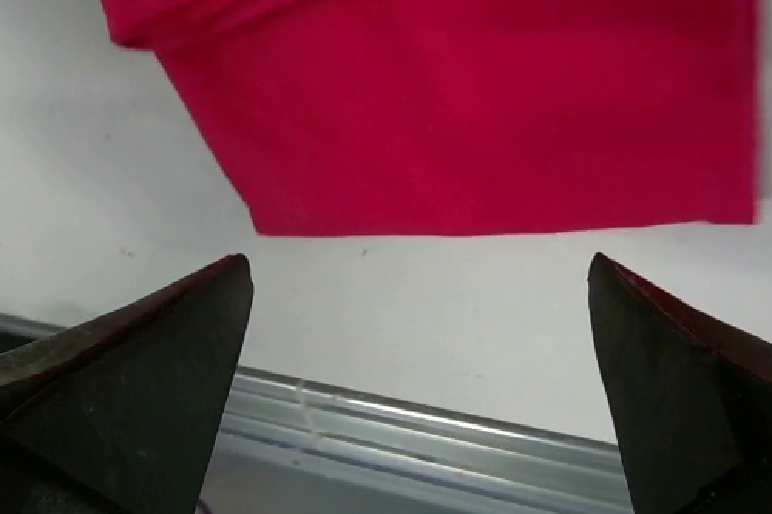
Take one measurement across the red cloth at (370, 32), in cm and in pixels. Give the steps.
Actual size ≈ 21.5 cm
Endpoints: (110, 32), (754, 32)
Size in the image = 754 - 110 = 644 px
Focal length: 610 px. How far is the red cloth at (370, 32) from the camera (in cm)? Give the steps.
Depth = focal length × actual size / size in the image = 610 × 21.5 / 644 = 20.4 cm
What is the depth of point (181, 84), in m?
0.25
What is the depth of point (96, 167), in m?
0.33
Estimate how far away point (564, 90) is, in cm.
20.7
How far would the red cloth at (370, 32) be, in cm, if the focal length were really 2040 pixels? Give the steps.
Depth = focal length × actual size / size in the image = 2040 × 21.5 / 644 = 68.1 cm
